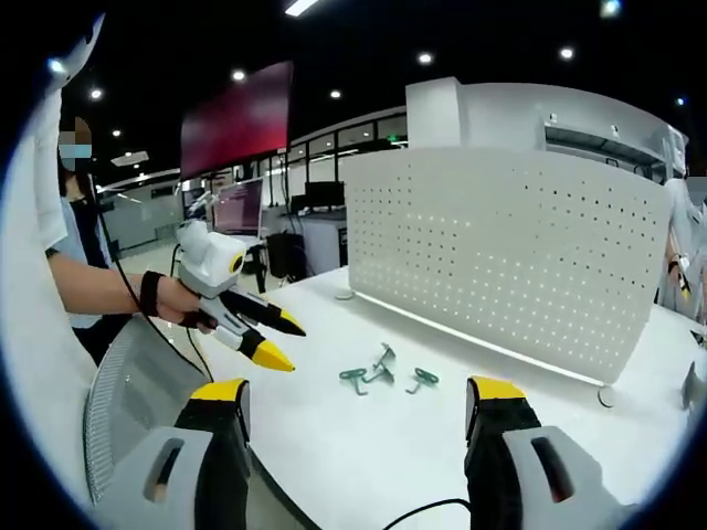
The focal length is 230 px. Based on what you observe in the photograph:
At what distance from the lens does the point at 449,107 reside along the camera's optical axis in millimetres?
2056

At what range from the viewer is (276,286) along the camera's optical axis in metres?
2.654

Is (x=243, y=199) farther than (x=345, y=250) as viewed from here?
No

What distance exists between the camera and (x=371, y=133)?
369.2 cm

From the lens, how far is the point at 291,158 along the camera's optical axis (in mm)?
5350

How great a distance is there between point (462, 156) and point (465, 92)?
114.43 inches

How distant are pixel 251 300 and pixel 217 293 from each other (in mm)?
58

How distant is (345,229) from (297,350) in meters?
2.098

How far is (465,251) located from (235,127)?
0.809 m

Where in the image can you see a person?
(66, 243)

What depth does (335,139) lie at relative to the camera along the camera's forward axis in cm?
429.9

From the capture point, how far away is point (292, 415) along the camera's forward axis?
275mm

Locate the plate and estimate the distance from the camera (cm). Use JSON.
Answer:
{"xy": [497, 243], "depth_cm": 34.6}

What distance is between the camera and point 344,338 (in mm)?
460

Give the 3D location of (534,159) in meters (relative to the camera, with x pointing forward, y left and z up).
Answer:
(0.256, -0.278, 0.179)

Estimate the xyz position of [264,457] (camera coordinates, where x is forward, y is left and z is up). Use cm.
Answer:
(20.3, 11.4, -22.7)

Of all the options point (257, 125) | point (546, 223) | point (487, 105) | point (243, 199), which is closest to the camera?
point (546, 223)

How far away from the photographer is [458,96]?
1977 mm

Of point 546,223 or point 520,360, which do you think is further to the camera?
point 520,360

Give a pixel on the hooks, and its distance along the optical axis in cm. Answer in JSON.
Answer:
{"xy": [383, 371], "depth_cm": 36.0}
